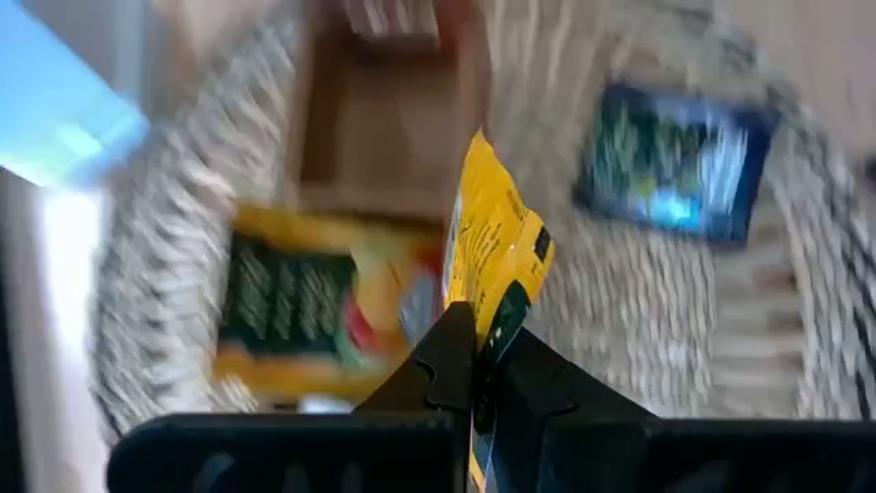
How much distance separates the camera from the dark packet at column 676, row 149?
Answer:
7.8 inches
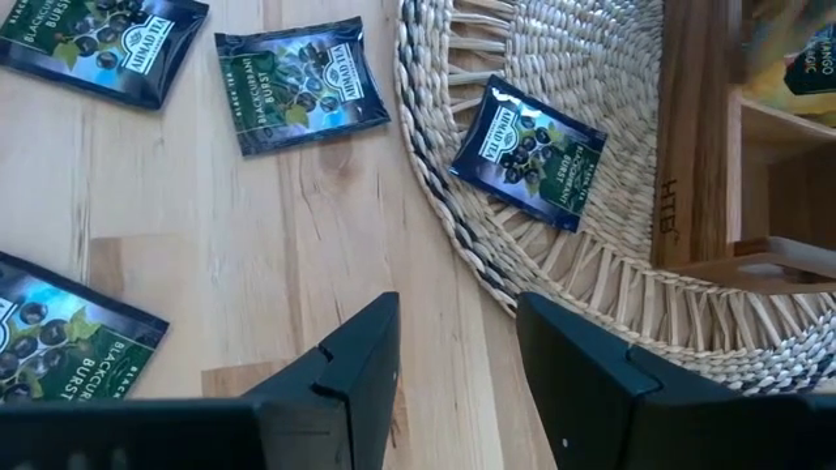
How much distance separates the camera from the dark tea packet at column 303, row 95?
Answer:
8.4 inches
